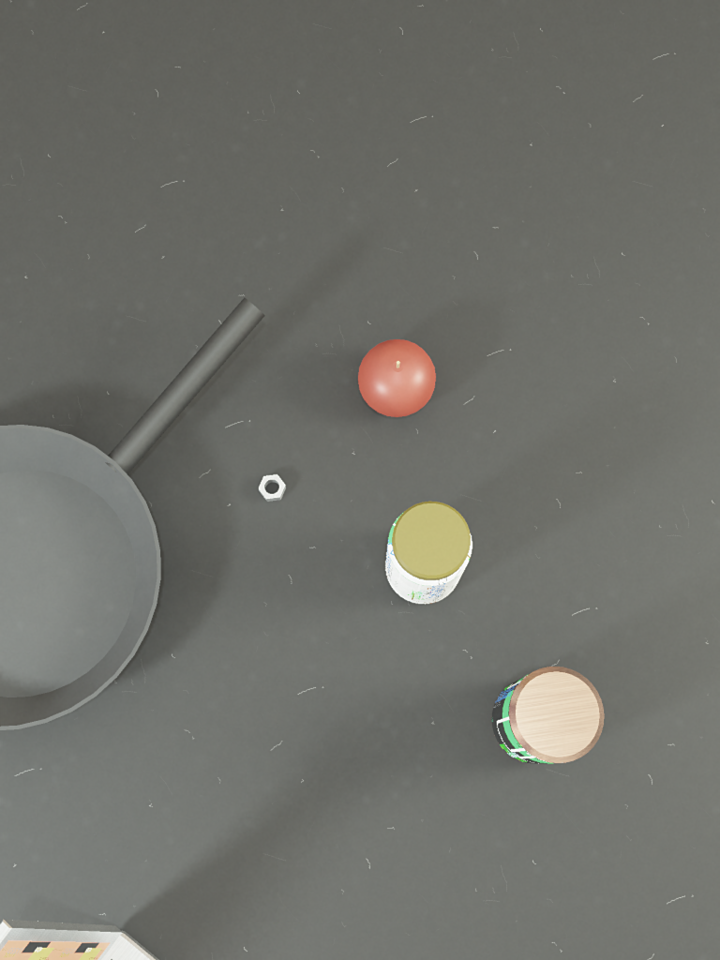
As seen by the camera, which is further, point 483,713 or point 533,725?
point 483,713

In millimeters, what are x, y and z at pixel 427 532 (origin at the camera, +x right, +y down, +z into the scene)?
(48, 37, 851)

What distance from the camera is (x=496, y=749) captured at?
93.7 cm

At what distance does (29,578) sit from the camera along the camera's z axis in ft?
3.168

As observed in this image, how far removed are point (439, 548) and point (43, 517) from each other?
0.342 meters

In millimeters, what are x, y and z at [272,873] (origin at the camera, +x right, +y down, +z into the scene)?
(-67, 302, 916)

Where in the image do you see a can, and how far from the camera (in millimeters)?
(548, 716), 823 millimeters

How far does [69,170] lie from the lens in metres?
1.055

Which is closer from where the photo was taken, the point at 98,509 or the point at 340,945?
the point at 340,945

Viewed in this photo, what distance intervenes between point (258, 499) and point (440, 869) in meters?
0.326

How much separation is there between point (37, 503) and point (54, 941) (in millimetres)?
348

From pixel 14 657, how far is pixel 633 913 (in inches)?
20.52

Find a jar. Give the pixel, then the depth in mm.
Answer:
(427, 551), 848 mm

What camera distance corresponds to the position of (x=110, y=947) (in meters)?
0.891

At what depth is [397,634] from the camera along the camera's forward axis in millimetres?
959

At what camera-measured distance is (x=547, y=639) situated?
957mm

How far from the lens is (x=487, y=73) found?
1.077 meters

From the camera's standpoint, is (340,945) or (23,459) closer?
(340,945)

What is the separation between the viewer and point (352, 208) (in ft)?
3.432
